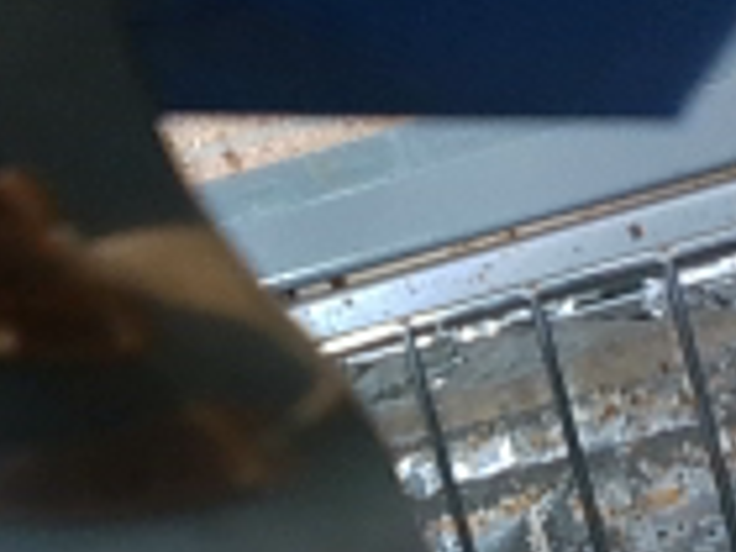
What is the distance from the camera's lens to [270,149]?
0.354 meters

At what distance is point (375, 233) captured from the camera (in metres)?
0.283

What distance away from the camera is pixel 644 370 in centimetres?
28.1

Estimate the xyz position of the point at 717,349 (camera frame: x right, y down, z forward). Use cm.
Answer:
(6.0, 1.3, 27.8)

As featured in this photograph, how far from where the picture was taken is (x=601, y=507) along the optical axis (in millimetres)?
288

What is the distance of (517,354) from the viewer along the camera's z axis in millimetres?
274

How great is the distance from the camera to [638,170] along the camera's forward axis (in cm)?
27.9

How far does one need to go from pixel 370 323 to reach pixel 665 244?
50mm

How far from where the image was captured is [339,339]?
0.885 ft

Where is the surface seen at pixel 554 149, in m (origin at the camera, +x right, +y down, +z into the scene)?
(0.032, -0.022, 0.281)

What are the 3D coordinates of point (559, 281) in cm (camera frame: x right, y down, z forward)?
(3.1, 0.1, 26.5)

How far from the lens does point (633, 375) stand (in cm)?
28.2

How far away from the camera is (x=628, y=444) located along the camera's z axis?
28.6 cm
